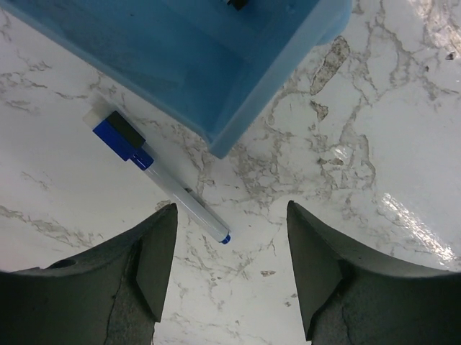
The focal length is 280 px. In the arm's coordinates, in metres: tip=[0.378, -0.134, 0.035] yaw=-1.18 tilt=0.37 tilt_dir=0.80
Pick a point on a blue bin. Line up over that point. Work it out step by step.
Blue bin: pixel (209, 61)
Going straight down, the gripper lands at: (237, 185)
Gap right in the image ~ -0.005 m
Gap up in the image ~ 0.075 m
Image right, in the arm's axes = (cos(yaw), sin(yaw)) = (cos(-1.18), sin(-1.18)) = (0.381, -0.925)
Image up, in the arm's axes = (-sin(yaw), cos(yaw)) = (0.925, 0.381)
Move = gap right * image right + gap up * image up = -0.005 * (0.381, -0.925) + 0.075 * (0.925, 0.381) = (0.067, 0.033) m
New position = tip + move = (0.378, -0.134) + (0.067, 0.033) = (0.445, -0.101) m
Distance to move = sqrt(0.067**2 + 0.033**2) = 0.075 m
Lined up before moving (within 0.02 m)? 0.075 >= 0.02, so no
